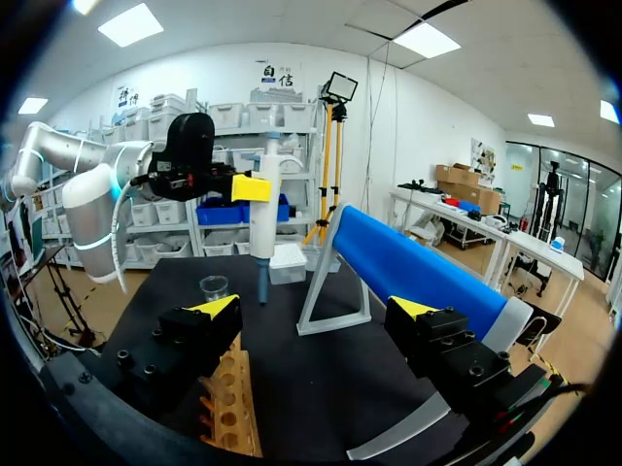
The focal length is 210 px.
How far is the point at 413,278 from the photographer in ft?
0.530

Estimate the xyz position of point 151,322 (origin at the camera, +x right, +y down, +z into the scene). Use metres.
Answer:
(-0.395, 0.230, 0.333)

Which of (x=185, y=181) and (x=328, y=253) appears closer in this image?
(x=185, y=181)

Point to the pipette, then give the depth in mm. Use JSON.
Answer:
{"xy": [263, 228], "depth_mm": 228}

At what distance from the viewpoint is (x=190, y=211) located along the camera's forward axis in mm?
1618

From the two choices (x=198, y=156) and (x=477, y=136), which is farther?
(x=477, y=136)

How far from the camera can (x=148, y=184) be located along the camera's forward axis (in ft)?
0.689

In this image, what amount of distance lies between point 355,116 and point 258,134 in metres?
1.218

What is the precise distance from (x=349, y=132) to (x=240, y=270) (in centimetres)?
222.8

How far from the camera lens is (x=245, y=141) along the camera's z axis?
1915 millimetres

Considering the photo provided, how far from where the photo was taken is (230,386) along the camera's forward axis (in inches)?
7.06

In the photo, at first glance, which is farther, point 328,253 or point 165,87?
point 165,87

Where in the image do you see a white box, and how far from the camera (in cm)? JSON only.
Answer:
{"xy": [289, 263], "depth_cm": 54.7}

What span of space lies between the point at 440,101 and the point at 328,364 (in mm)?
3835

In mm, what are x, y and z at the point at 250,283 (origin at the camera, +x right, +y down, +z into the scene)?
(-185, 162, 549)

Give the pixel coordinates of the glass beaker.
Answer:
(215, 285)

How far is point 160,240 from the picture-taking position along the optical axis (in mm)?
1743

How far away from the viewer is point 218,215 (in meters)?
1.645

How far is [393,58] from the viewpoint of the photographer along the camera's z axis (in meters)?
1.922

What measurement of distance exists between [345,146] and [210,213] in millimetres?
1708
